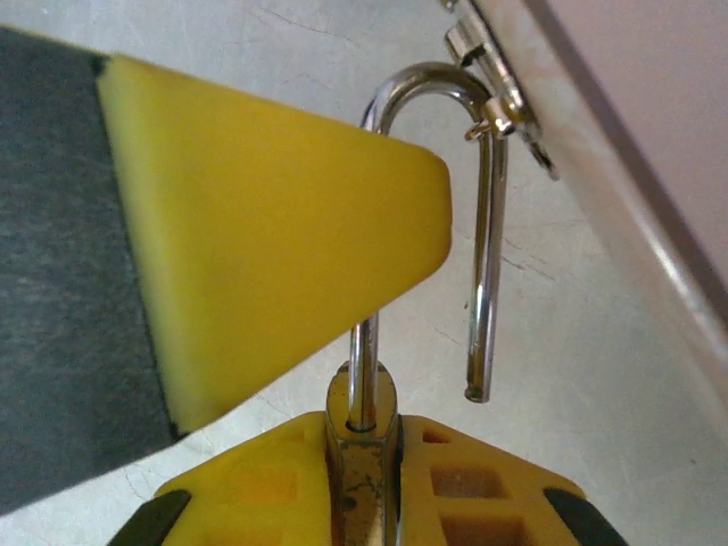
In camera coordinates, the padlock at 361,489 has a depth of 7cm.
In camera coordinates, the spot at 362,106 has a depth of 14cm.
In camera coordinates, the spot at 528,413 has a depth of 12cm.
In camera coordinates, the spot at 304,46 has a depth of 15cm.
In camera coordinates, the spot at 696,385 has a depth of 10cm.
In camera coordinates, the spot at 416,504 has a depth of 6cm.
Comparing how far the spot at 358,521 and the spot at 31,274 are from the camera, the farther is the spot at 358,521.
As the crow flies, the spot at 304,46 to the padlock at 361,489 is 14cm.
